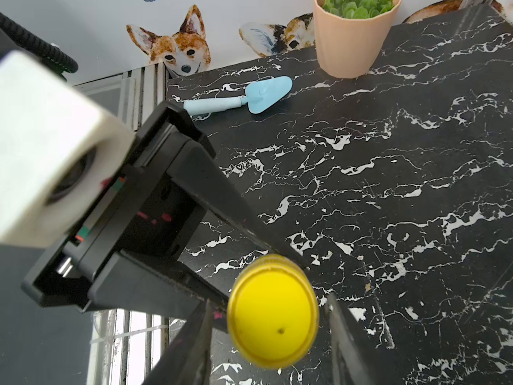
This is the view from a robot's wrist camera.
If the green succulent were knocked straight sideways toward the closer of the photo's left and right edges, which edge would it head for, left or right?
right
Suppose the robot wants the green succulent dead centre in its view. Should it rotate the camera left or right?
right
